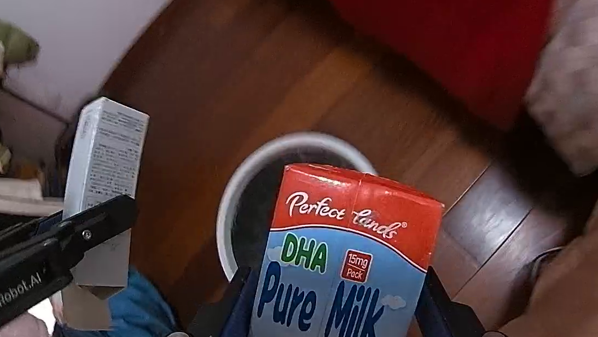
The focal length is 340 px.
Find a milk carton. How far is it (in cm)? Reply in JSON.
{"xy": [350, 244], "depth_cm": 9.5}
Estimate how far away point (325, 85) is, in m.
0.810
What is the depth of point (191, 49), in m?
1.085
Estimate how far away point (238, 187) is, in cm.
48.4
